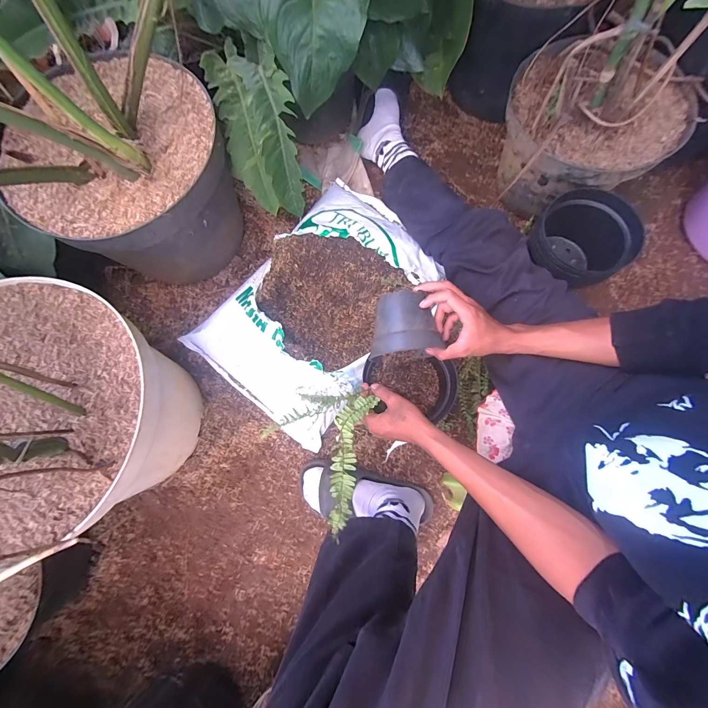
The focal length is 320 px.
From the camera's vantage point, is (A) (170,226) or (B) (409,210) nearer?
(A) (170,226)

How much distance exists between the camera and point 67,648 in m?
0.610

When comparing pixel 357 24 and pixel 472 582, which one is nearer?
pixel 472 582

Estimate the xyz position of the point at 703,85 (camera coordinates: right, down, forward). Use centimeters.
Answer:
(66.8, -51.3, 60.9)

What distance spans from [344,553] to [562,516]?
27.5 cm

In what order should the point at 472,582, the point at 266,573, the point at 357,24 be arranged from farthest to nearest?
1. the point at 266,573
2. the point at 357,24
3. the point at 472,582

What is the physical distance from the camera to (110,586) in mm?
637

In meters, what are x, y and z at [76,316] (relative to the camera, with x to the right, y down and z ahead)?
(-0.412, -0.056, 0.473)

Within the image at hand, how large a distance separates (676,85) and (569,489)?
817 mm

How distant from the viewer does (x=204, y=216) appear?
23.32 inches

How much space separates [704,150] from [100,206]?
4.452 ft

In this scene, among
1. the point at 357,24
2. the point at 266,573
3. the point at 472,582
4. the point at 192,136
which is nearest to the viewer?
the point at 472,582

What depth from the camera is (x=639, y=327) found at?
0.396 m

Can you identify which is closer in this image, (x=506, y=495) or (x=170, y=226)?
(x=506, y=495)

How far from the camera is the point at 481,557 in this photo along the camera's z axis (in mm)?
335

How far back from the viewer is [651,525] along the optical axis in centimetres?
24.0

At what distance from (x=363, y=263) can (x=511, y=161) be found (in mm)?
392

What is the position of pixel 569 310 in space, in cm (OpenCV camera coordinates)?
(33.9, -6.9, 50.0)

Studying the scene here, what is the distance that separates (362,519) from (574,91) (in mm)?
850

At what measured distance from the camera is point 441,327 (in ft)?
1.742

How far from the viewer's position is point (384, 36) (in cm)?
53.7

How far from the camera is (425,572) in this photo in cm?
61.9

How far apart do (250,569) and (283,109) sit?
2.842 feet
